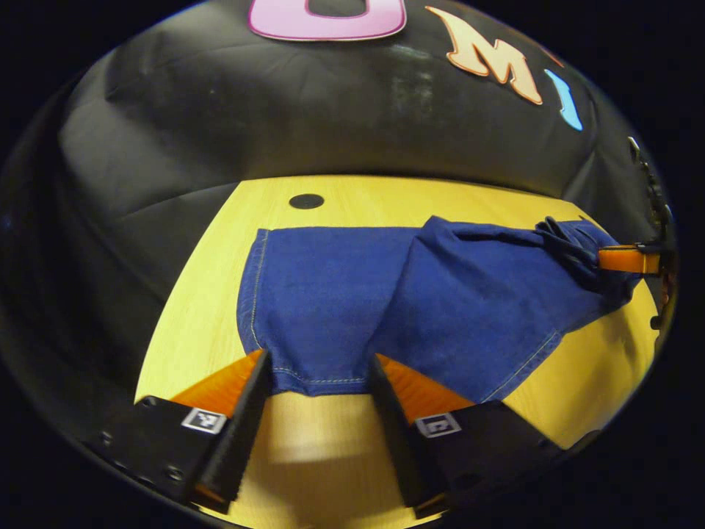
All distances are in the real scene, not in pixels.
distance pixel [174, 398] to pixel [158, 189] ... 47.3 cm
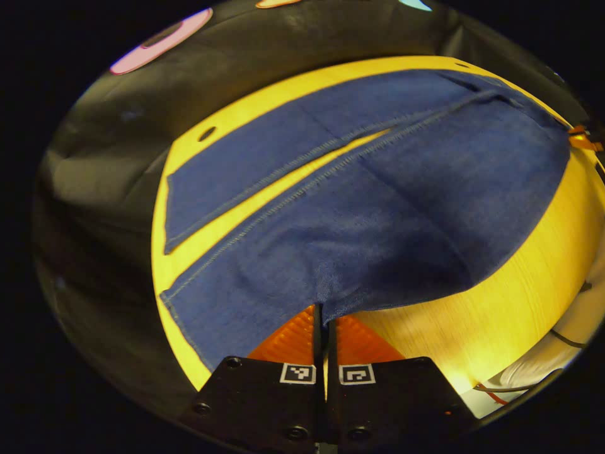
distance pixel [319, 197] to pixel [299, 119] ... 15.6 cm
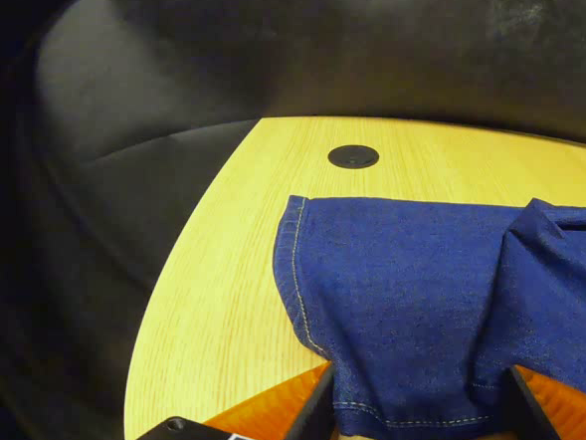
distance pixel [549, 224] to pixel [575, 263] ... 4.2 cm
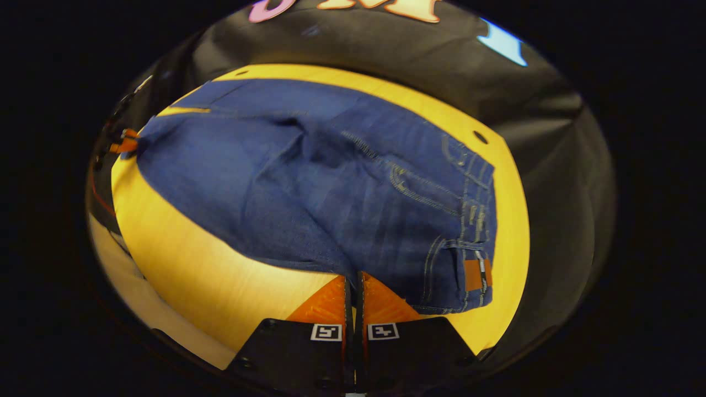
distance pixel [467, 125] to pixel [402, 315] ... 47.0 cm
